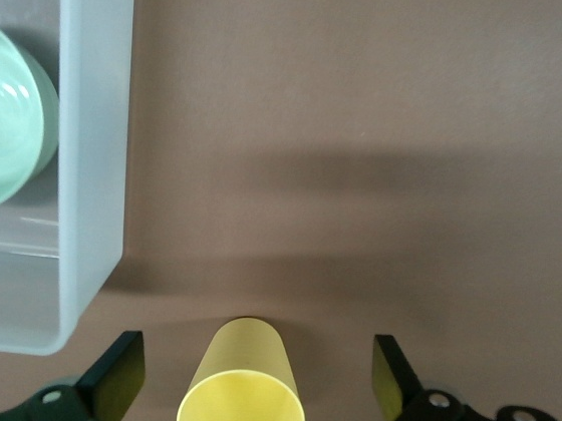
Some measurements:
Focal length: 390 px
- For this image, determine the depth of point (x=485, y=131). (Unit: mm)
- 274 millimeters
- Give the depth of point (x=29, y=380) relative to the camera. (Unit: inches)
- 12.2 inches
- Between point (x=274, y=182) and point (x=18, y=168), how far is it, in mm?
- 175 millimeters
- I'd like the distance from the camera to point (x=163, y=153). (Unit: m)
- 0.272 meters
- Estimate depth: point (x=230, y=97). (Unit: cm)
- 26.4 centimeters
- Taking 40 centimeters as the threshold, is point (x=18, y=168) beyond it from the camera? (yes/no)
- No
